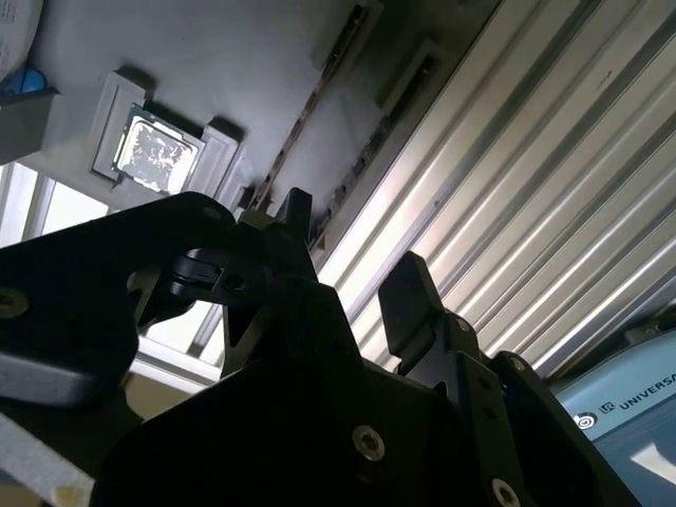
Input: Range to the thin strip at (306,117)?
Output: 0.209 meters
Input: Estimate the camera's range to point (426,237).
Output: 0.252 meters
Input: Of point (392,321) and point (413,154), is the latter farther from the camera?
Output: yes
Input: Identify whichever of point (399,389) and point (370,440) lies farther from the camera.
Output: point (399,389)
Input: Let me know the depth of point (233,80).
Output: 0.200 meters
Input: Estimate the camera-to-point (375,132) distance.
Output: 0.209 meters
